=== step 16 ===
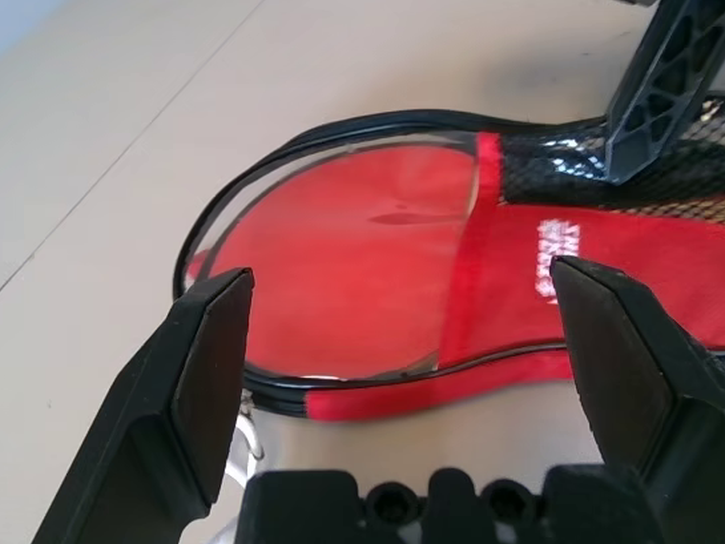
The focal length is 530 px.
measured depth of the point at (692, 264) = 19.8 cm
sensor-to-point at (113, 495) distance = 6.9 cm
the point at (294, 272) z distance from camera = 26.2 cm
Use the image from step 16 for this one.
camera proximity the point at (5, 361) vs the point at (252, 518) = The point at (252, 518)
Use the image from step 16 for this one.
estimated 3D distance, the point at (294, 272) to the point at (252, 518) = 20.4 cm
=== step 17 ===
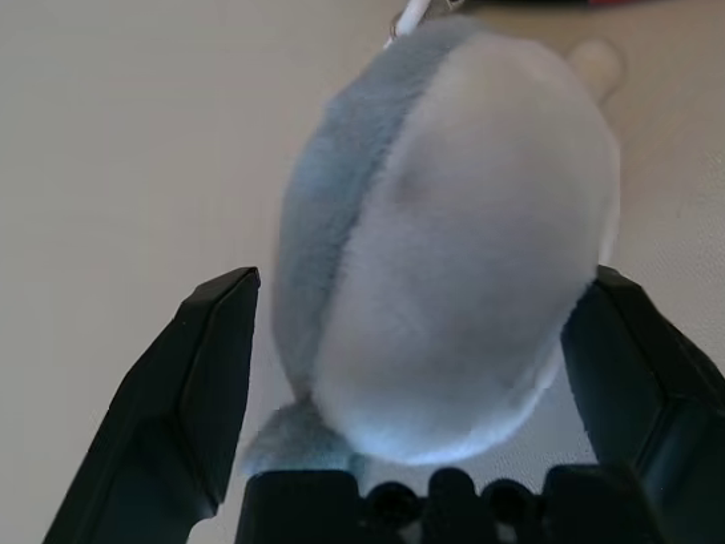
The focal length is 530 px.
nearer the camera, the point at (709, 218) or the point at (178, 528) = The point at (178, 528)
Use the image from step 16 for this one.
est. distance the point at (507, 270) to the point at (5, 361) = 30.2 cm
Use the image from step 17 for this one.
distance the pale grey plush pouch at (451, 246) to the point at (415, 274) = 0.8 cm
